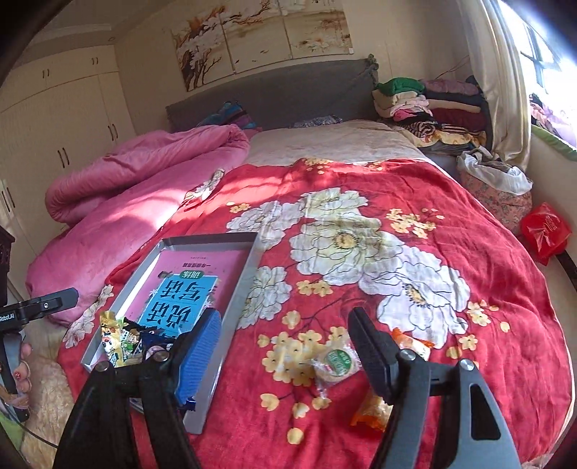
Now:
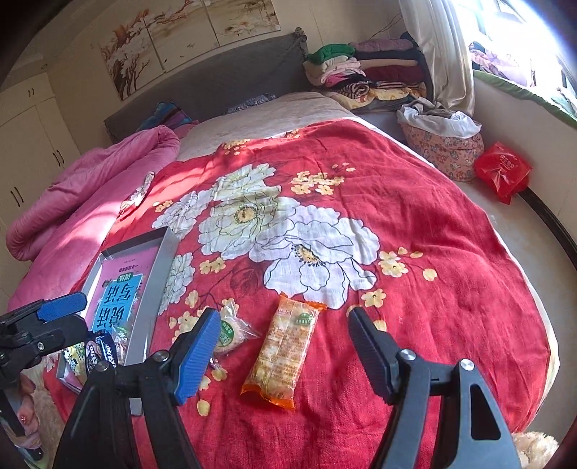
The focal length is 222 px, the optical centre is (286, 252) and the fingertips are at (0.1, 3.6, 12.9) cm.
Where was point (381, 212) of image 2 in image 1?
[472, 265]
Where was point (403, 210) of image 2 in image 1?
[489, 267]
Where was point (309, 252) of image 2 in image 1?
[417, 293]
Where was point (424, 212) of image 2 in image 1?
[503, 271]
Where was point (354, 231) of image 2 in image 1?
[452, 279]
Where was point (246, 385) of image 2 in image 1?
[362, 416]
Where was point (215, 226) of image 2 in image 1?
[310, 245]
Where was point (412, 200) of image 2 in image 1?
[496, 259]
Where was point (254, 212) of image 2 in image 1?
[354, 240]
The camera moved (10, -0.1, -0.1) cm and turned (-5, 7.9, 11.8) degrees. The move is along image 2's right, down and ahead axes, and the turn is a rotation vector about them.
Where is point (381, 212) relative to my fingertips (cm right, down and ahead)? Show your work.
In image 1: (472, 265)
Lens distortion: too large to triangulate
Estimated depth: about 25.3 cm
Right of the camera: about 11.7 cm
Down from the camera: about -4.9 cm
From the fingertips = (right, down, depth) - fingertips = (11.7, -4.9, 25.3) - (0.1, 3.6, 12.9) = (11.6, -8.5, 12.4) cm
Is that point where the fingertips would close? no
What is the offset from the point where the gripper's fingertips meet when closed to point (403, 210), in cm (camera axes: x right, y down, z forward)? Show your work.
In image 1: (489, 267)
Lens distortion: too large to triangulate
Estimated depth: about 24.4 cm
Right of the camera: about 14.6 cm
Down from the camera: about -5.2 cm
From the fingertips = (right, down, depth) - fingertips = (14.6, -5.2, 24.4) - (0.1, 3.6, 12.9) = (14.5, -8.8, 11.5) cm
Is that point where the fingertips would close? no
